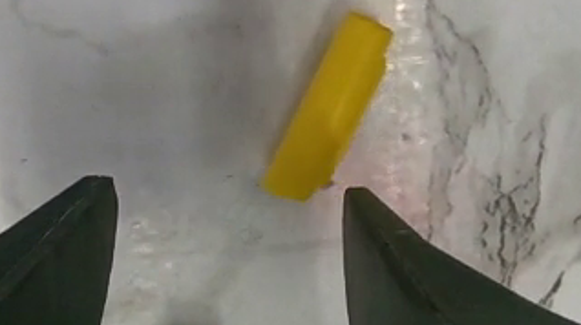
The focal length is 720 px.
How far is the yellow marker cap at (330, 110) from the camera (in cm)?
15.9
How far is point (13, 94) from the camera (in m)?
0.153
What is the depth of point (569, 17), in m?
0.158
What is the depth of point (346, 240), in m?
0.148
